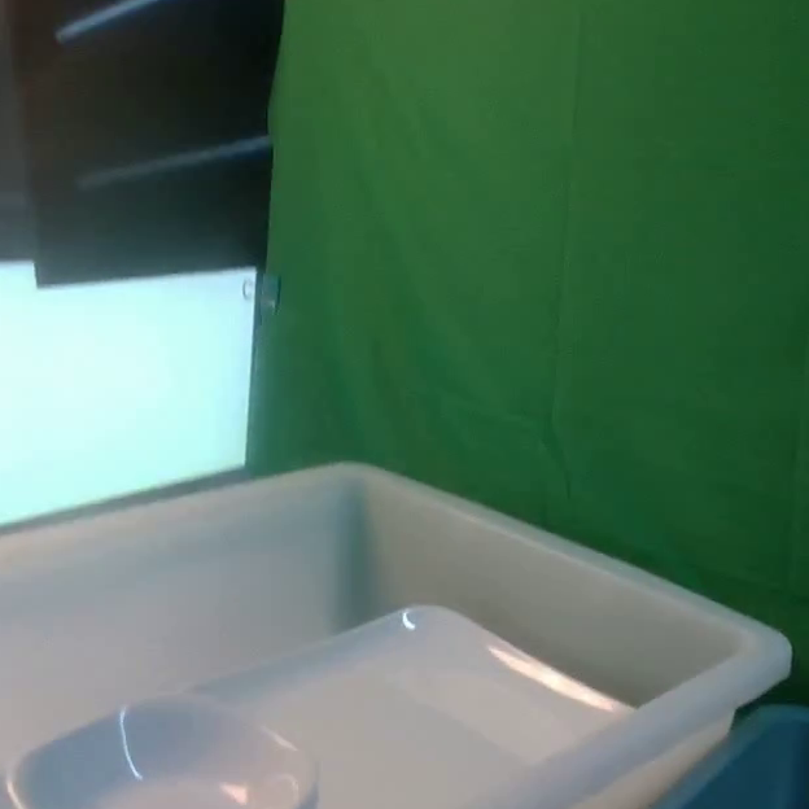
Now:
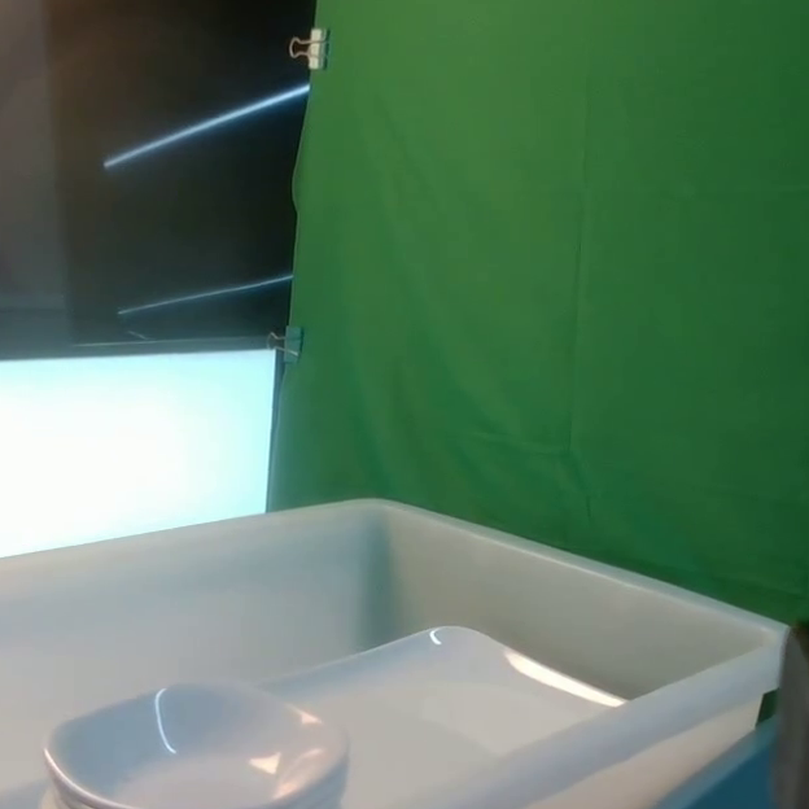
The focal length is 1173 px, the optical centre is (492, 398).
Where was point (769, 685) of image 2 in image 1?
[747, 698]
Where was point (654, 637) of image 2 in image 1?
[631, 627]
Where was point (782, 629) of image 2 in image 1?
[766, 632]
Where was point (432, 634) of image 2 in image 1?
[406, 618]
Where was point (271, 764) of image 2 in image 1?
[241, 793]
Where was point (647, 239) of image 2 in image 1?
[637, 213]
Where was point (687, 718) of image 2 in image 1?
[662, 742]
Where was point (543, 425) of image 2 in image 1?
[525, 398]
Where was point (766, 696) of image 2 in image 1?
[741, 709]
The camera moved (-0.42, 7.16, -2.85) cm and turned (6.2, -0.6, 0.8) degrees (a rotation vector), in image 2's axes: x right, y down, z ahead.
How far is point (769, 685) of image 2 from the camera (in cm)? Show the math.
Match in image 1: (747, 698)
Lens distortion: small
Corrected for the turn = (747, 698) rotated by (-6.2, 0.6, -0.8) degrees = (774, 835)
Disparity in y = 835 - 685 = 150 px
Pixels from centre = 835 - 398 = 437 px
Depth = (focal length * move down - pixels from centre * move ahead) / disparity = (1173 * 7.16 - 437 * (-2.85)) / 150 = (8398.68 - (-1245.45)) / 150 = 9644.13 / 150 = 64.3 cm
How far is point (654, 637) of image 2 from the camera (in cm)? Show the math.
Match in image 1: (631, 627)
Lens distortion: small
Corrected for the turn = (631, 627) rotated by (-6.2, 0.6, -0.8) degrees = (652, 760)
Disparity in y = 760 - 637 = 123 px
Pixels from centre = 760 - 398 = 362 px
Depth = (focal length * move down - pixels from centre * move ahead) / disparity = (1173 * 7.16 - 362 * (-2.85)) / 123 = (8398.68 - (-1031.7)) / 123 = 9430.38 / 123 = 76.7 cm
